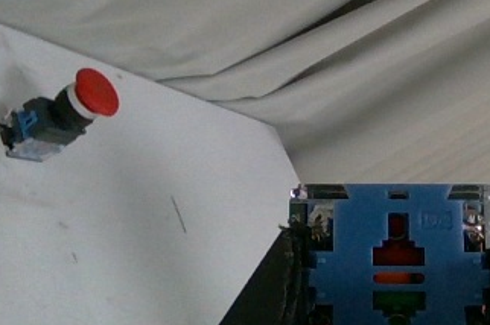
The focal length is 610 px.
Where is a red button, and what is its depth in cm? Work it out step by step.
Location: (95, 91)
Edges: (76, 73), (115, 112)
Apparent size = √((115 - 76)² + (112 - 73)²) = 55 px
Real size ≈ 3.7 cm
Distance = focal length · real size / apparent size = 610 · 3.7 / 55 = 41.0 cm
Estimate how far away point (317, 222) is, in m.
0.095
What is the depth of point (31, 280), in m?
0.378
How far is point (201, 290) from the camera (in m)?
0.556
